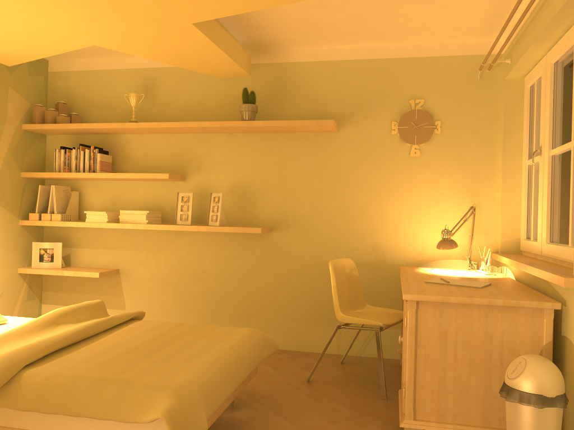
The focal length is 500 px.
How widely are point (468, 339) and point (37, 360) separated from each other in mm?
1910

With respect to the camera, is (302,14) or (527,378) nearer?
(527,378)

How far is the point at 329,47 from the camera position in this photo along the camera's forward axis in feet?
12.8

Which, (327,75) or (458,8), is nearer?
(458,8)

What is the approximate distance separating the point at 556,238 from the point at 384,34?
5.99 feet

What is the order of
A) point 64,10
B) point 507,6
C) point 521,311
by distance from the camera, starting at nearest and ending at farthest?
point 521,311, point 64,10, point 507,6

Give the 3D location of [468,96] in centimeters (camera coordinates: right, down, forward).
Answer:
(135, -88, 368)

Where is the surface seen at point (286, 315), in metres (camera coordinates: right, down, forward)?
(-0.01, 0.80, 3.96)

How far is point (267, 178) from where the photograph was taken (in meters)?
4.00

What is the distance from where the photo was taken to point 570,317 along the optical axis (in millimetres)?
2142

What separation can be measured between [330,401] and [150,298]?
1.97 metres

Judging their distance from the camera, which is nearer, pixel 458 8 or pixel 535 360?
pixel 535 360

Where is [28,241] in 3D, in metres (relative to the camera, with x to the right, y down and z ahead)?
(-2.21, 0.22, 4.24)

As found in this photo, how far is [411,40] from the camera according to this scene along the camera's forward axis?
3698mm

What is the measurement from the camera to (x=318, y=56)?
3.92 meters

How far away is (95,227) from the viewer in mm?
3989

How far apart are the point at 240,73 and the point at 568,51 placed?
2.20 metres

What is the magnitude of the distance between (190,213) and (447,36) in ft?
7.69

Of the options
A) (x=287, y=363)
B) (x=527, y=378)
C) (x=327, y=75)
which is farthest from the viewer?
(x=327, y=75)

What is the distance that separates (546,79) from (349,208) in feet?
5.19

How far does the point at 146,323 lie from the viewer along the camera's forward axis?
113 inches

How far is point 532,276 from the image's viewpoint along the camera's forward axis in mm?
2737

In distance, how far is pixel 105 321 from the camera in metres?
2.65
